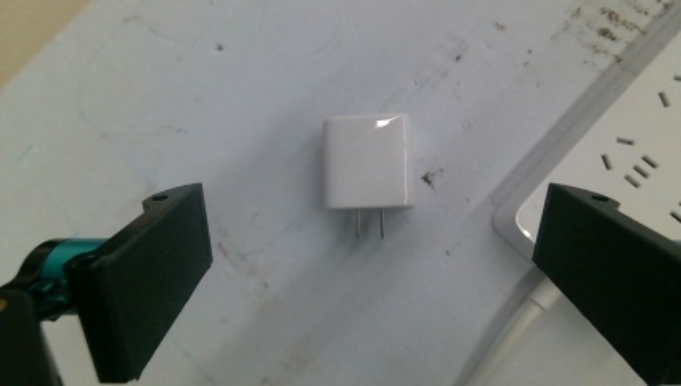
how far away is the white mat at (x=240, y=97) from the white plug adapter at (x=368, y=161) 10 cm.
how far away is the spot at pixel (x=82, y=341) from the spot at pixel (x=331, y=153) 18 cm.
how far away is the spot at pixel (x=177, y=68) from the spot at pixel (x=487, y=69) 19 cm.
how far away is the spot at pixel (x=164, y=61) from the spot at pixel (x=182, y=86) 2 cm.
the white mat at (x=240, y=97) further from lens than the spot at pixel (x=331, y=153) Yes.
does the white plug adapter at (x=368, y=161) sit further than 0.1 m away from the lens Yes.
